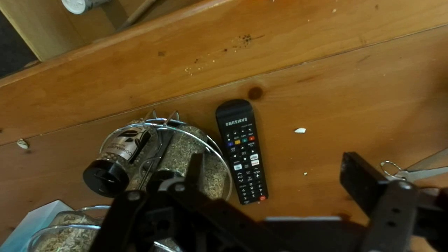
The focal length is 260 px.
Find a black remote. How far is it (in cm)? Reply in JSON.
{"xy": [242, 152], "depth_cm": 32.4}
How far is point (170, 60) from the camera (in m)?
0.288
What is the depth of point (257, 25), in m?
0.254
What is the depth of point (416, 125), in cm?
29.7
